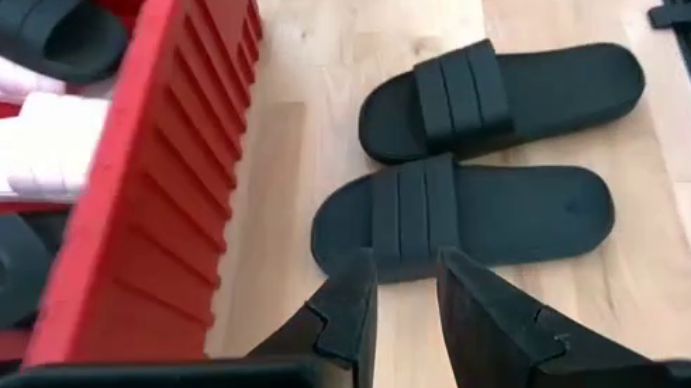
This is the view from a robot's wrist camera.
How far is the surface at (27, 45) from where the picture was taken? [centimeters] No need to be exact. 42 cm
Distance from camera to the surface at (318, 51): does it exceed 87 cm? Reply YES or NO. NO
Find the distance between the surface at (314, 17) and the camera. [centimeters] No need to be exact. 53 cm
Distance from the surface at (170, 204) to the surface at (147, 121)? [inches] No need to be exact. 3 in
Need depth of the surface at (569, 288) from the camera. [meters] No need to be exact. 0.35 m
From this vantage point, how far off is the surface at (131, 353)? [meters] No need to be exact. 0.25 m
